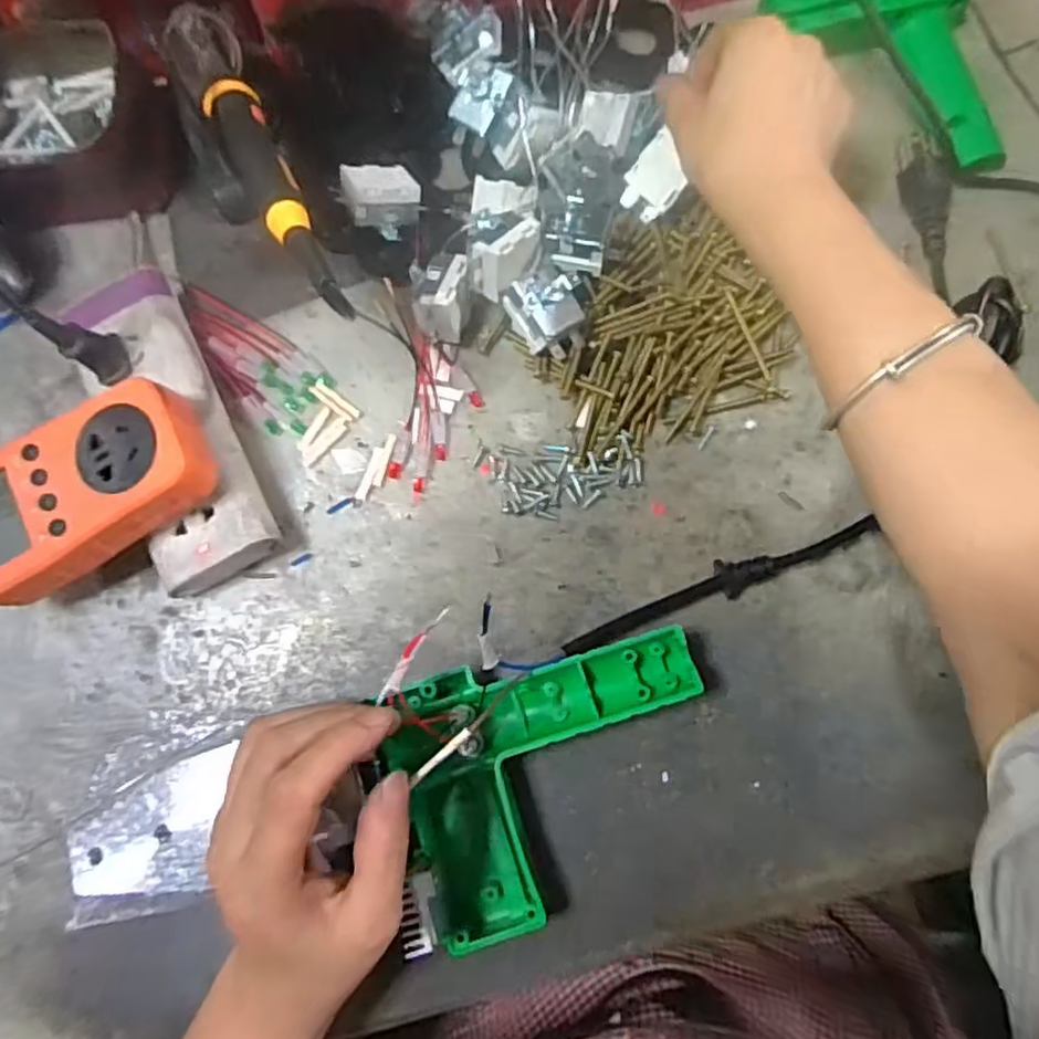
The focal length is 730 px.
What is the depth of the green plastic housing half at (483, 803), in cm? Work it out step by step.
Edges: (376, 765), (701, 674)
True size across the view: about 16.0 cm
Size in pixels = sqrt((701 - 376)^2 + (765 - 674)^2) = 337 px
Distance = focal length * true size / size in pixels = 730 * 16.0 / 337 = 34.7 cm
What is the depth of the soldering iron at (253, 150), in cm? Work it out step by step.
Edges: (205, 5), (338, 315)
True size across the view: about 15.3 cm
Size in pixels = sqrt((338 - 205)^2 + (315 - 5)^2) = 337 px
Distance = focal length * true size / size in pixels = 730 * 15.3 / 337 = 33.1 cm
